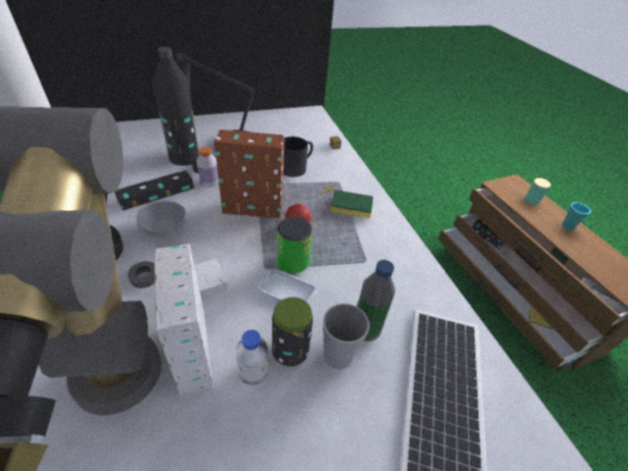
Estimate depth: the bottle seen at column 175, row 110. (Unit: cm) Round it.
102
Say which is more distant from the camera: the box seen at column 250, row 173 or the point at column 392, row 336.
box seen at column 250, row 173
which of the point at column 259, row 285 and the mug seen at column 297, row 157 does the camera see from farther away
mug seen at column 297, row 157
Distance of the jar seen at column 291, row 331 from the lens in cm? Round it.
63
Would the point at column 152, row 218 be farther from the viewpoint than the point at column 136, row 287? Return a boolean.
true
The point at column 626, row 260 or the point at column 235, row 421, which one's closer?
point at column 235, row 421
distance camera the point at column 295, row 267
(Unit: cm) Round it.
85
